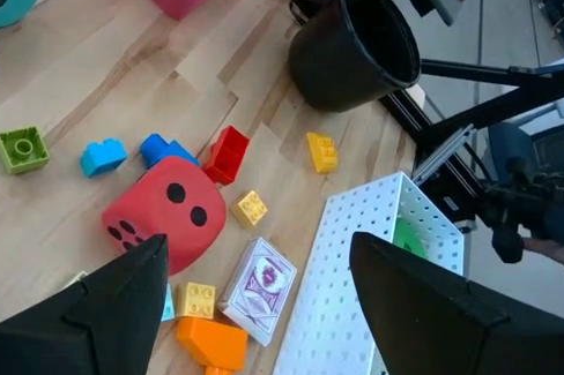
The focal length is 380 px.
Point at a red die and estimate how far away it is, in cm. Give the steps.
Location: (164, 207)
Edges: (136, 182), (201, 254)
Apparent size = sqrt((201 - 136)**2 + (254 - 182)**2) = 97 px
True size ~ 7.9 cm
Distance from the camera = focal length * true size / apparent size = 380 * 7.9 / 97 = 30.9 cm
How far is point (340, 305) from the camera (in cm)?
39.2
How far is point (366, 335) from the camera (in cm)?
34.4
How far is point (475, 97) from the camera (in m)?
3.479
